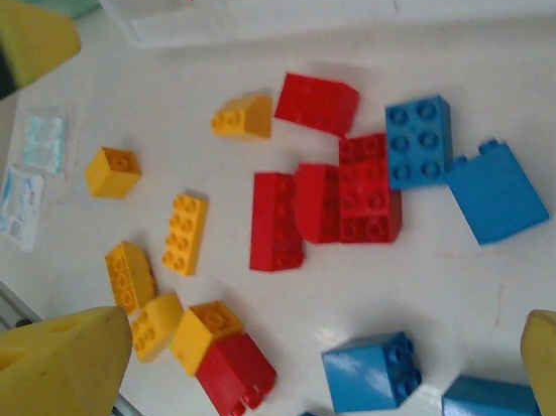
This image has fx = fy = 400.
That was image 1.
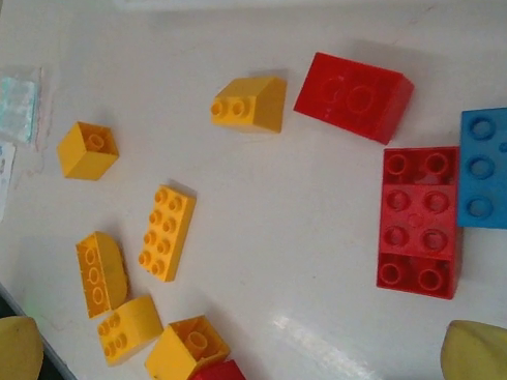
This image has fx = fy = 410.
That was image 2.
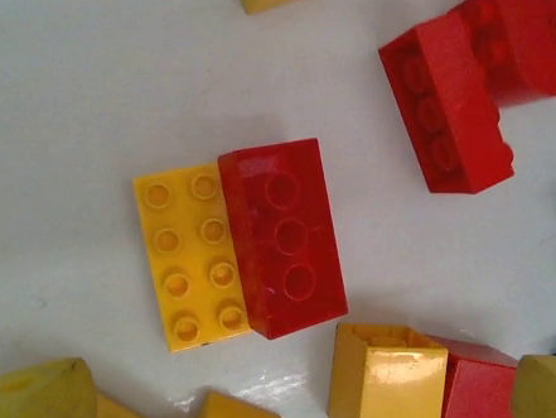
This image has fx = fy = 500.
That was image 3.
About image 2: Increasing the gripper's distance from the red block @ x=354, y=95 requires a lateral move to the left.
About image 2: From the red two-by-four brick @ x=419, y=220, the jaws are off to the left as seen in the photo.
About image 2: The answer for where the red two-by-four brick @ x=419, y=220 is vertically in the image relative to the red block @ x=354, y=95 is down.
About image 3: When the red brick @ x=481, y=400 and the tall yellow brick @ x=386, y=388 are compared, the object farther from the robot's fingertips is the red brick.
